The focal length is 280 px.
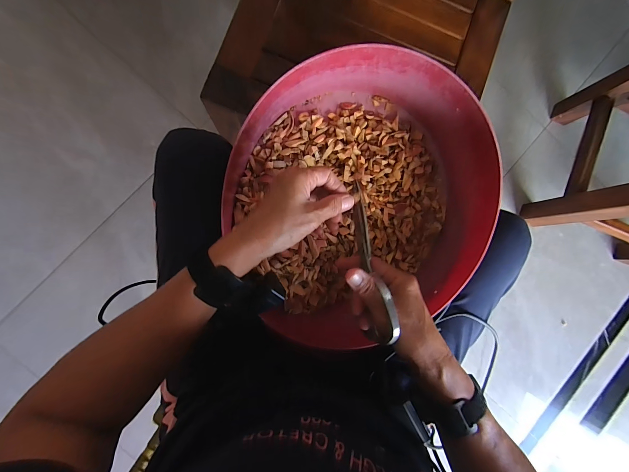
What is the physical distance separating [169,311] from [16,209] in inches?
34.31

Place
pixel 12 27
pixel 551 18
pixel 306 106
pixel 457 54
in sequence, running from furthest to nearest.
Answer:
pixel 551 18 → pixel 12 27 → pixel 457 54 → pixel 306 106

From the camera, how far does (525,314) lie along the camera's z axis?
2.906 feet

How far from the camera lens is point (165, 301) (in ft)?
0.791

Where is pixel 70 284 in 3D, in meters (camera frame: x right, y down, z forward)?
(-0.669, 0.134, 0.758)

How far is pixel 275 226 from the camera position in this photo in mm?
251

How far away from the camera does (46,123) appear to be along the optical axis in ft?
2.528

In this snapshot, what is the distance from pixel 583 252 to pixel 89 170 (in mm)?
1537

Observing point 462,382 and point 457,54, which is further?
point 457,54

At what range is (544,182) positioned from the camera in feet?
3.064

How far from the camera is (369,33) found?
0.452m

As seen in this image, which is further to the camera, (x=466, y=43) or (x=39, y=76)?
(x=39, y=76)

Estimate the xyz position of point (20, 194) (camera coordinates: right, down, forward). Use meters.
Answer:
(-0.812, -0.115, 0.762)

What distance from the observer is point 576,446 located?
1.487 m

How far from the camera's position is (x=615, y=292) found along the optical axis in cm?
92.6

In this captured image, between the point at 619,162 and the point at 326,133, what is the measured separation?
1150 mm

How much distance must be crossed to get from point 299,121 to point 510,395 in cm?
101.9

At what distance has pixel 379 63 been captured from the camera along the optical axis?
324mm

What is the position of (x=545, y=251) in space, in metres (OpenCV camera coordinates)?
(0.752, 0.050, 0.897)

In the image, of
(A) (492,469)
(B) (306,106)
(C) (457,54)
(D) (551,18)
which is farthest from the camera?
(D) (551,18)

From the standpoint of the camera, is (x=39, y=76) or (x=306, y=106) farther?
(x=39, y=76)

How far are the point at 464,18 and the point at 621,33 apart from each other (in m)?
0.906

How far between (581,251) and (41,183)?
1.659m
